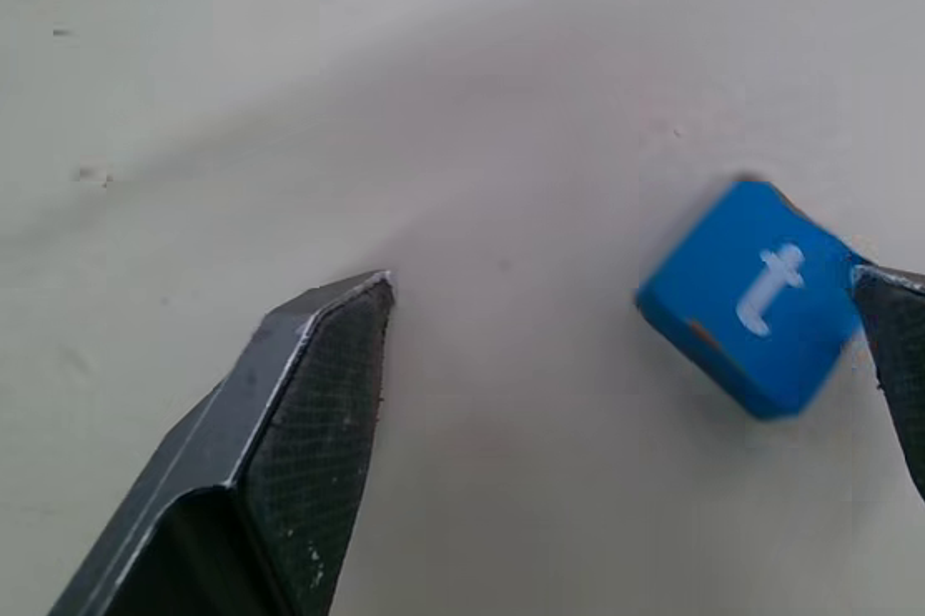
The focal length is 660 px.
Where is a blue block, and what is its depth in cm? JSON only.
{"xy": [749, 298], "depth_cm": 10.2}
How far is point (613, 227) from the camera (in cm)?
11.6
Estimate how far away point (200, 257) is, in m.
0.105
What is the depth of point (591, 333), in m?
0.108
